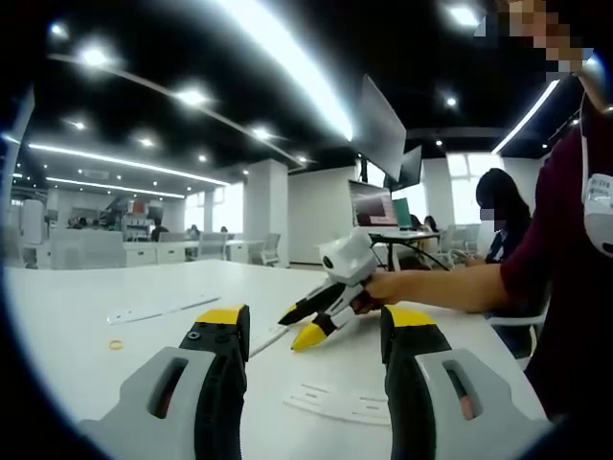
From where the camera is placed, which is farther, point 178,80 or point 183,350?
point 178,80

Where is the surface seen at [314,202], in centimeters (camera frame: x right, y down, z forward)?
(5.7, -57.5, 514.3)

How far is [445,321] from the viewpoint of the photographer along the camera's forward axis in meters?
0.294

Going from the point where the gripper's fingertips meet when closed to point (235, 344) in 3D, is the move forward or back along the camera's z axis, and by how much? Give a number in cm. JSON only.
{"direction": "back", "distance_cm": 4.9}

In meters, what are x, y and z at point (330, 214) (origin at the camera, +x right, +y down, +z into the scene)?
(0.453, -0.272, 4.946)

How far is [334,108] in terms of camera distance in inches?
94.45

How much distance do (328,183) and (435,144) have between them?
2831 millimetres

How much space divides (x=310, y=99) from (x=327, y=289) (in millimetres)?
3037

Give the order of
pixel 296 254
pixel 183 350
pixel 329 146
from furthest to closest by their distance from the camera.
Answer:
1. pixel 296 254
2. pixel 329 146
3. pixel 183 350

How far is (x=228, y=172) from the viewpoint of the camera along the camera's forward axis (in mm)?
5168

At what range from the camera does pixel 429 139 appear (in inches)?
136.61

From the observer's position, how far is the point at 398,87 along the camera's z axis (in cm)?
226.2

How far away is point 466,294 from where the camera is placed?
0.269 metres

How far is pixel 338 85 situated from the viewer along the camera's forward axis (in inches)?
91.25

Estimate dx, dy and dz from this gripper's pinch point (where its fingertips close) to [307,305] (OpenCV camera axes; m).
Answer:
(-0.005, 0.091, 0.217)

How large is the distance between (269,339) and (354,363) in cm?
14.5

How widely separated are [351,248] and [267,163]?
183.97 inches

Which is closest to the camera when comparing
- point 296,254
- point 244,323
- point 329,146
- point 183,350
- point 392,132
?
point 183,350

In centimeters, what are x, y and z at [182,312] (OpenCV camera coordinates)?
(-28.8, 19.4, 35.1)

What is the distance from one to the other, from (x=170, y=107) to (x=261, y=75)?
65.25 inches

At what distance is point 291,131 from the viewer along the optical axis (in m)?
3.512

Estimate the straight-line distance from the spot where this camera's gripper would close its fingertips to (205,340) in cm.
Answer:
6.9

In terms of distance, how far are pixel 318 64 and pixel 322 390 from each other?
2779mm

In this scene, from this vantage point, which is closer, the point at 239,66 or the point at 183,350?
the point at 183,350

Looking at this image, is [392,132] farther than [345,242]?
Yes

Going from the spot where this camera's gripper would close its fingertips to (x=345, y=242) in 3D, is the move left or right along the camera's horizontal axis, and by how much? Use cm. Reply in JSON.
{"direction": "right", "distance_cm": 5.5}

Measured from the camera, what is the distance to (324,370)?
22.3cm
